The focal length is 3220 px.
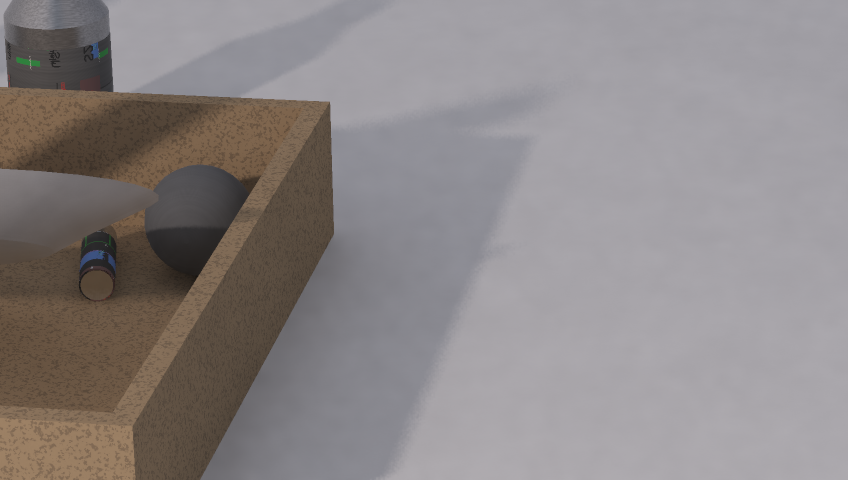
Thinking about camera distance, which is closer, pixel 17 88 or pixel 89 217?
pixel 89 217

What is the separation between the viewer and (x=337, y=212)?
174.9 centimetres

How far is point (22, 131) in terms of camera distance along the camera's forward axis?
1.72 metres

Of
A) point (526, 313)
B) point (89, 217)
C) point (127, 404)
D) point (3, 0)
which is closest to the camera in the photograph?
point (127, 404)

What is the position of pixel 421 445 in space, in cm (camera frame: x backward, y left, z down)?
(-147.8, 0.1, 9.4)

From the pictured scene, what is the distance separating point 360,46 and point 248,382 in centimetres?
51.1

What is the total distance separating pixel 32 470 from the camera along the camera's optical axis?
4.409ft

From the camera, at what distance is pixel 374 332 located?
1.60 m

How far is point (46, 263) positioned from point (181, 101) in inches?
4.37

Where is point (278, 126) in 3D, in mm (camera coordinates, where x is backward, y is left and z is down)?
(-1689, 76, -60)

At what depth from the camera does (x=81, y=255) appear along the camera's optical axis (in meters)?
1.66

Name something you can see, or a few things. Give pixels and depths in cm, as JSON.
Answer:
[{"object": "ball", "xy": [192, 215], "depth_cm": 162.8}]

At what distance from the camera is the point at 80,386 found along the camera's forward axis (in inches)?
60.52

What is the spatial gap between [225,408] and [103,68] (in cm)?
37.0

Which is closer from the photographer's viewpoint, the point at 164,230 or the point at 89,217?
the point at 89,217

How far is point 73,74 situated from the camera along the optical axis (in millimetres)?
1792

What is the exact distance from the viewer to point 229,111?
169.1 cm

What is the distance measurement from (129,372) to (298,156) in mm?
149
